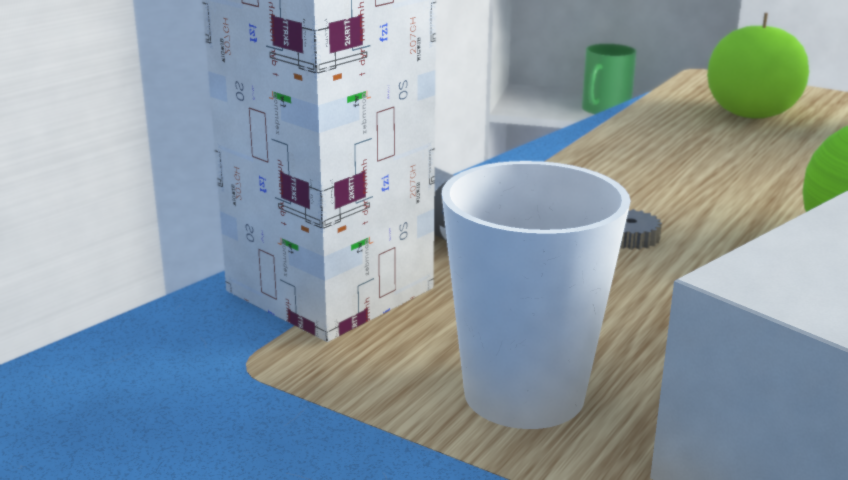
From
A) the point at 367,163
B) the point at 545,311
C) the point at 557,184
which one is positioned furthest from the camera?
the point at 367,163

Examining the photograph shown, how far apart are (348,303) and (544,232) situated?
132 mm

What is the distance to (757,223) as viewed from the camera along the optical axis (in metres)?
0.576

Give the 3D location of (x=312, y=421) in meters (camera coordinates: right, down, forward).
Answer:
(-0.043, 0.070, 0.405)

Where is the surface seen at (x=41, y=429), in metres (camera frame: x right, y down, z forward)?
(-0.146, 0.072, 0.399)

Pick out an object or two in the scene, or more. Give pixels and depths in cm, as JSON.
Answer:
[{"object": "cup", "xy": [530, 284], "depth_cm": 36.5}]

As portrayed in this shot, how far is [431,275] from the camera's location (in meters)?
0.499

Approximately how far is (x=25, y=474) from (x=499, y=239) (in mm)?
189

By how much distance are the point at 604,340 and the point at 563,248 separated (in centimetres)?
11.6

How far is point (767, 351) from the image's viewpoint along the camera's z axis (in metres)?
0.320

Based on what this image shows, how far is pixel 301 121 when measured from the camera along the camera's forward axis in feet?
1.381

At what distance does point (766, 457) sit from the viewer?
0.331 metres

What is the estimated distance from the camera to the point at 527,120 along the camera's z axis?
1.921 meters

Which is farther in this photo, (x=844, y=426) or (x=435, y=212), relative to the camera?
(x=435, y=212)

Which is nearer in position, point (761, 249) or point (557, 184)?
point (761, 249)

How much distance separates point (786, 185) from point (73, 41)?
1228 mm

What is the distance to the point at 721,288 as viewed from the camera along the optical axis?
0.333 metres

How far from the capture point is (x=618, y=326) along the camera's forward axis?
0.472m
